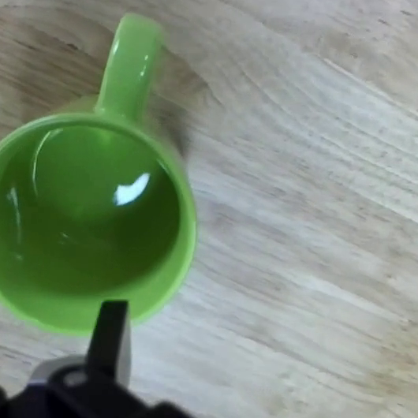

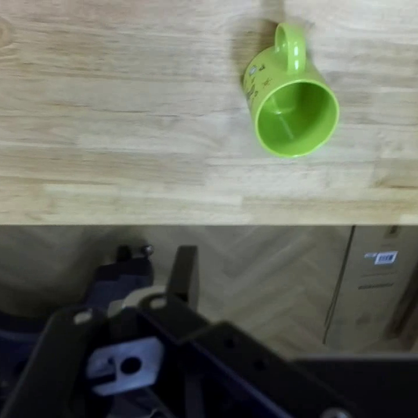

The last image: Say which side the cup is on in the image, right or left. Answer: right
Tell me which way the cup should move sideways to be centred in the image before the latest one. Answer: right
